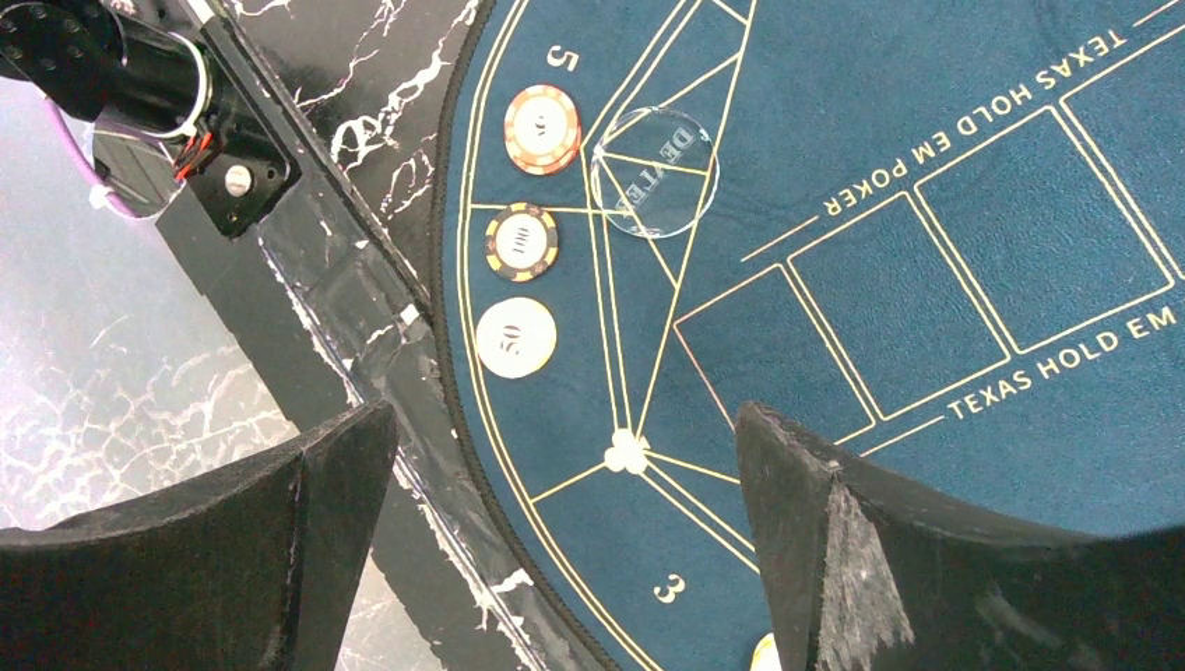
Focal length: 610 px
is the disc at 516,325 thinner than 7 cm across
Yes
